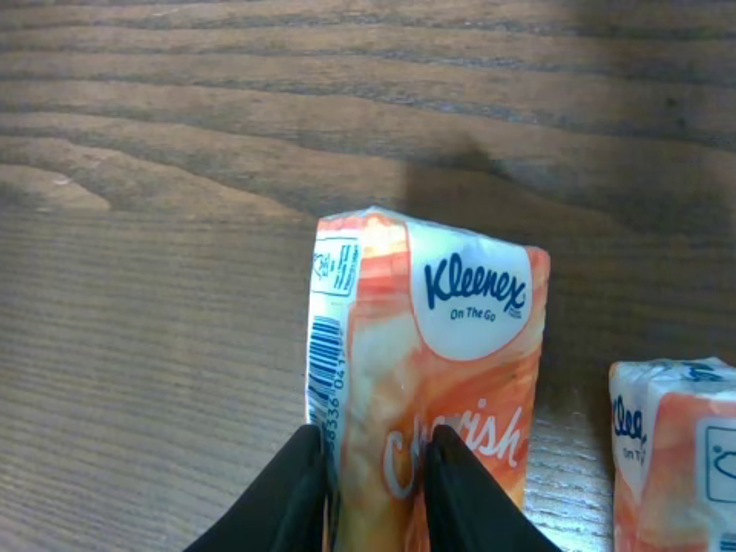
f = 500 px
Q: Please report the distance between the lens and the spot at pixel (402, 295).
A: roughly 0.089 meters
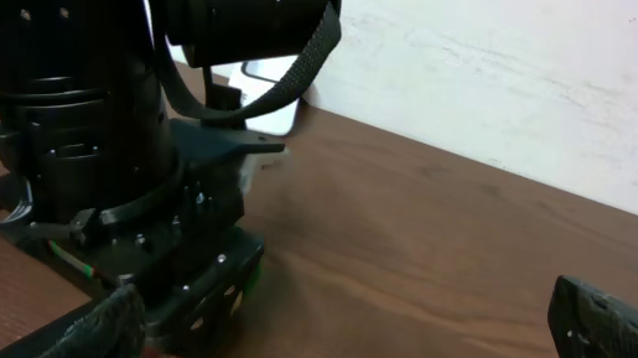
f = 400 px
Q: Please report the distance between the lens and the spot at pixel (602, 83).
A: roughly 0.490 meters
